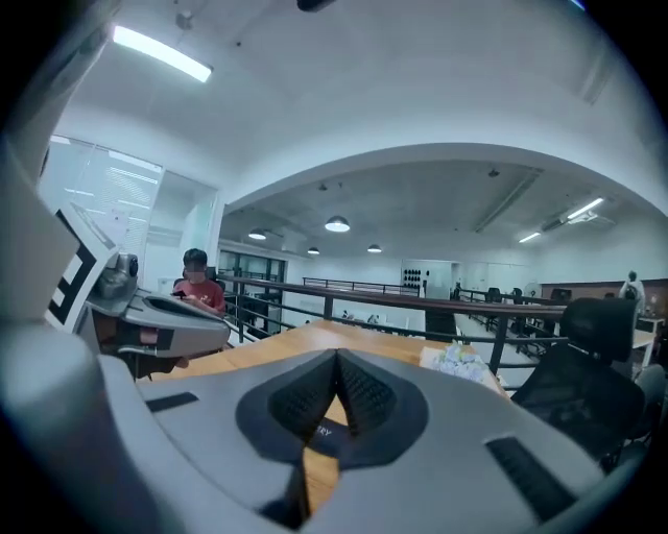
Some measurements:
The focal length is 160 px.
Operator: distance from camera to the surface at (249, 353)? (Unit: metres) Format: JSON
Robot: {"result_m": 0.536}
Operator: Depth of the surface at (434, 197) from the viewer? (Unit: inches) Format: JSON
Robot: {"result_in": 123.8}
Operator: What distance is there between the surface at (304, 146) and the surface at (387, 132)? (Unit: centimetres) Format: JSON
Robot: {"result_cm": 94.1}
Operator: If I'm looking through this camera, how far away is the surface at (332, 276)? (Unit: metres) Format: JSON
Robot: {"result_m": 6.602}
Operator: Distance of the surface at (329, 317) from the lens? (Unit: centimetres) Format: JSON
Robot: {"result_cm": 121.7}
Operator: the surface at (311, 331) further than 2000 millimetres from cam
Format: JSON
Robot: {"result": false}
